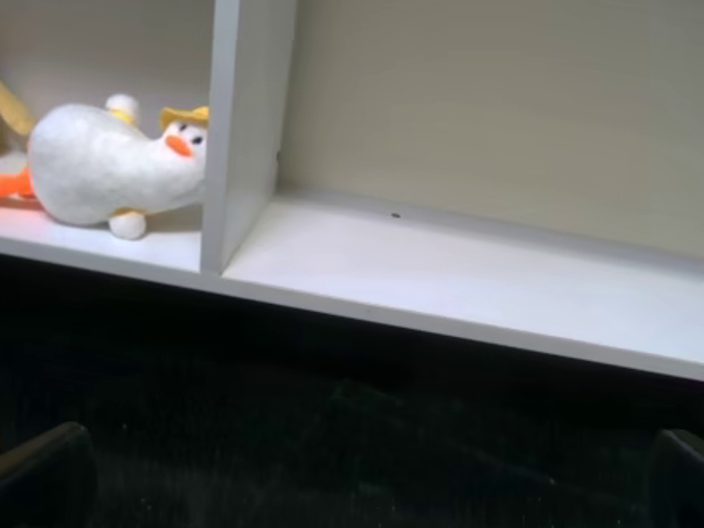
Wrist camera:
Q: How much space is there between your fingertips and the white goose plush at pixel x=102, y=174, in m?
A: 0.275m
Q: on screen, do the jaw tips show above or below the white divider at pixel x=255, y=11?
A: below
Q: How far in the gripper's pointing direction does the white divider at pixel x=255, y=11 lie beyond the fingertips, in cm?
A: 24.3cm
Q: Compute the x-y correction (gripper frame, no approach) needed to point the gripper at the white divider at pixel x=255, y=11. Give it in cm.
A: 5.2cm left, 6.9cm up
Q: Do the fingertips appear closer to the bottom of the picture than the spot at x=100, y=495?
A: no
